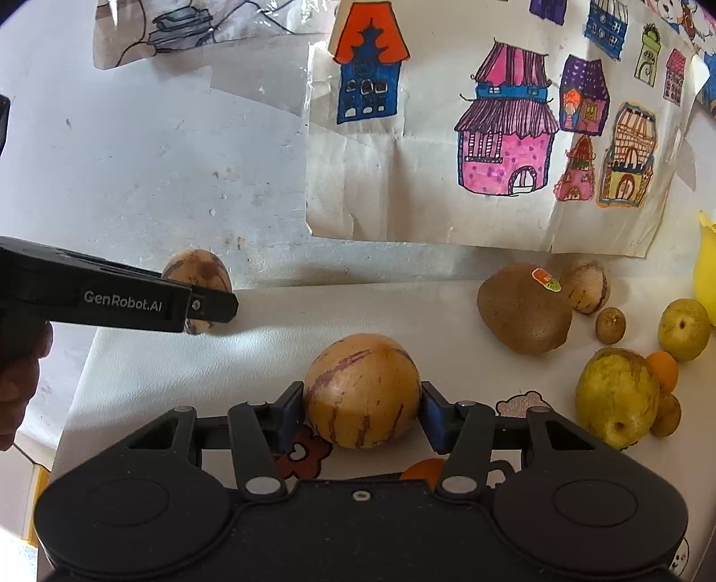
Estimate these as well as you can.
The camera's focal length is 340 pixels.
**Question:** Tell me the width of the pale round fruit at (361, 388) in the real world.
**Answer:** 43 mm

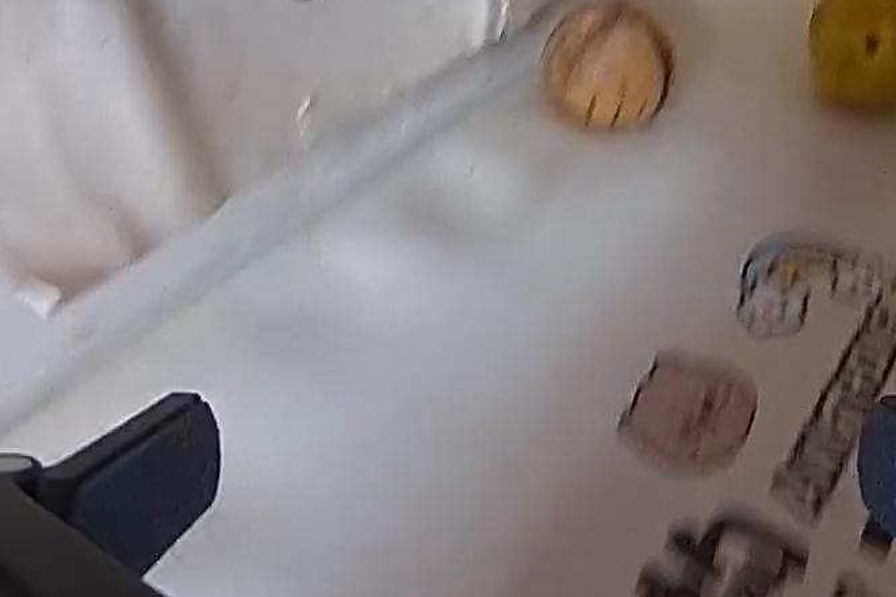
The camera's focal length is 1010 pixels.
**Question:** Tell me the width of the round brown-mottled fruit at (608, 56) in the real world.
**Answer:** 46 mm

